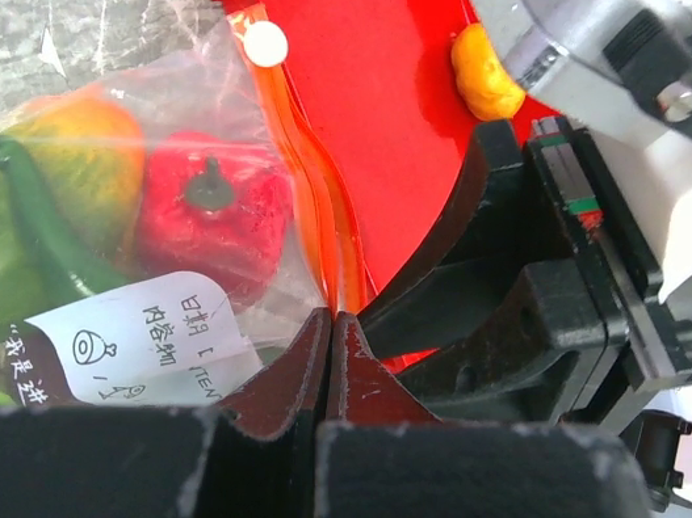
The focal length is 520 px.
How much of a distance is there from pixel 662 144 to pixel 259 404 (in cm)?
8.8

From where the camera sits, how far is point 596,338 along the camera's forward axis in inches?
4.11

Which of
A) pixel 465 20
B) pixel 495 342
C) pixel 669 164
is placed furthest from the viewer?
pixel 465 20

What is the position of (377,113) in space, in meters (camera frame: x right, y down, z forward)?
(0.027, -0.126, 0.444)

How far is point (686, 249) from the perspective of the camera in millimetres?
102

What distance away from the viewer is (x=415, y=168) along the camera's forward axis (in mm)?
466

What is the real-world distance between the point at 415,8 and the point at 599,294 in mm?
438

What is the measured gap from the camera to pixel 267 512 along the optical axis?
2.21 inches

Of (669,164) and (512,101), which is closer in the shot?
(669,164)

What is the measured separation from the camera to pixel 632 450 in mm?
474

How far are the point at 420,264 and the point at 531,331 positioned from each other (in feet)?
0.20

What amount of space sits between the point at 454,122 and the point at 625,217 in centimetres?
40.3

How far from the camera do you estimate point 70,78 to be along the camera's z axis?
31.8cm

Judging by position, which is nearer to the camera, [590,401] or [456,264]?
[590,401]

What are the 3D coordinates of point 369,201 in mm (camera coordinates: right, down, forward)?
(20, -49, 436)

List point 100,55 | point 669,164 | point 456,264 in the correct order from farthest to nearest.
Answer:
point 100,55
point 456,264
point 669,164

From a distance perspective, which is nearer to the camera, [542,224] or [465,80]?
[542,224]

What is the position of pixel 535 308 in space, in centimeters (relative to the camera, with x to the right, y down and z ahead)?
(4.1, 1.1, 11.1)

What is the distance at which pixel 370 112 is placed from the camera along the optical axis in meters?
0.44

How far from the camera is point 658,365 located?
10.2cm

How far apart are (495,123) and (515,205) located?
0.02 m

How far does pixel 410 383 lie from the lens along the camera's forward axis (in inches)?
6.28

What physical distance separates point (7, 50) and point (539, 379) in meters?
0.34
